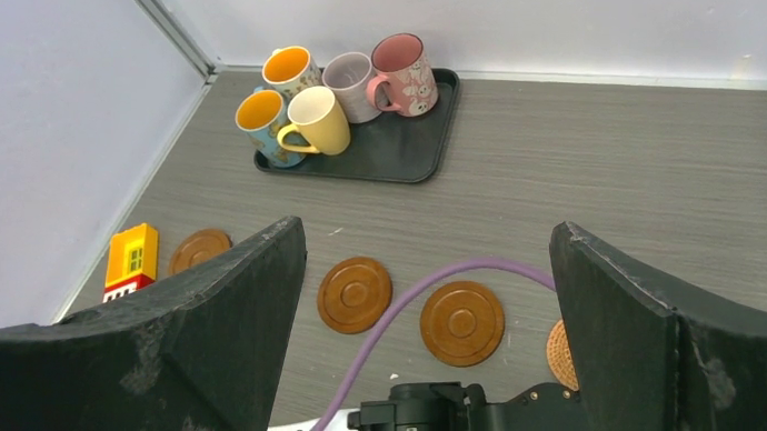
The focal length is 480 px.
[request] Does the round brown wooden coaster seen at (464, 313) fit in 7 centimetres of space side to side? Answer in JSON.
[reply] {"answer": false}
[request] For my lab report, what is the width of the cream-yellow cup seen at (316, 113)? I need it in centimeters. Answer in JSON.
[reply] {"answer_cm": 9.6}
[request] Depth to the cream-yellow cup seen at (316, 113), please. I need it in centimeters. Answer in JSON.
[reply] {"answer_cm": 78.6}
[request] Give an estimate of the distance between the round brown wooden coaster seen at (464, 313) and the blue patterned cup seen at (260, 113). I need it in centimeters. Answer in JSON.
[reply] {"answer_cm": 46.4}
[request] How do the blue patterned cup seen at (260, 113) and the round brown wooden coaster seen at (464, 313) compare, which is closer to the camera? Answer in JSON.
[reply] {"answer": "round brown wooden coaster"}
